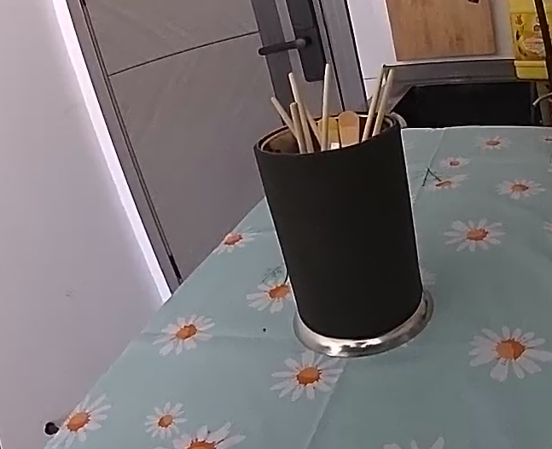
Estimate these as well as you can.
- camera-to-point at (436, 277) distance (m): 0.46
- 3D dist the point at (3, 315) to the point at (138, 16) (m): 1.01
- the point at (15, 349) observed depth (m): 1.48
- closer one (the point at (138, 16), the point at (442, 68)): point at (442, 68)
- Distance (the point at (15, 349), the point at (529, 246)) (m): 1.51
